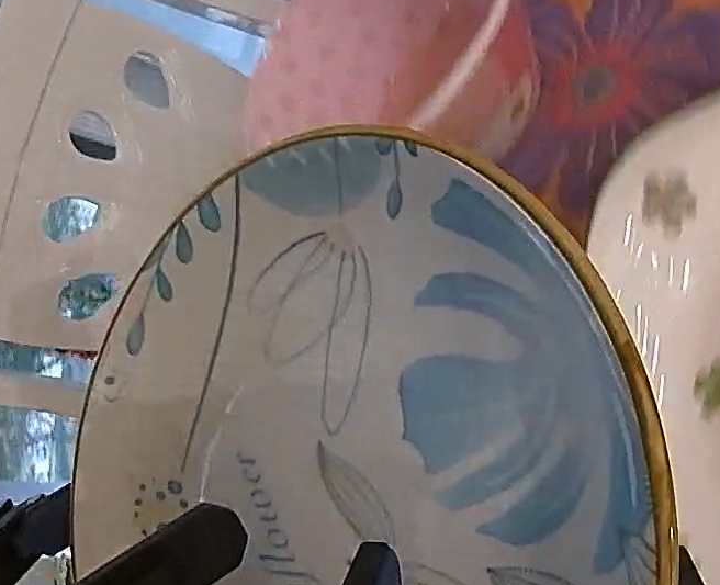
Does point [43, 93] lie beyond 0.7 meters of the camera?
Nope
